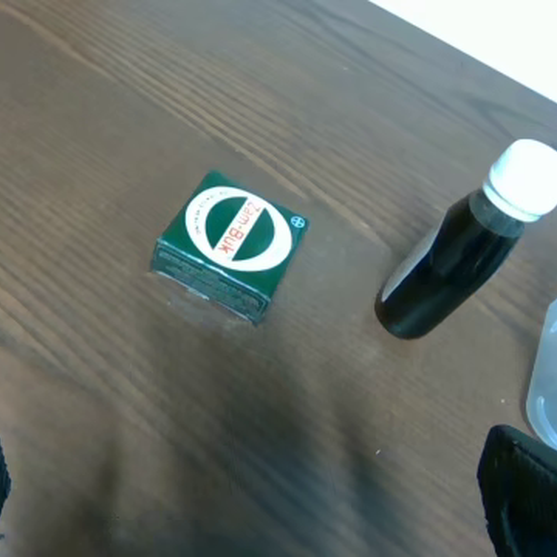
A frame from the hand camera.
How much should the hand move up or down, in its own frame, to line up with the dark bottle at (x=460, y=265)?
Down: 2.4 centimetres.
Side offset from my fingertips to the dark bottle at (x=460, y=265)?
Right: 10.7 centimetres.
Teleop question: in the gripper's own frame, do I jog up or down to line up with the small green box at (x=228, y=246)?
Down.
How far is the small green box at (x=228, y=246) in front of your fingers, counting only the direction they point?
Around 15.9 centimetres.
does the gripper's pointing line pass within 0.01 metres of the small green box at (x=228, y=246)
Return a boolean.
False
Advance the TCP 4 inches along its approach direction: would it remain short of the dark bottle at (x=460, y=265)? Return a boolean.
True
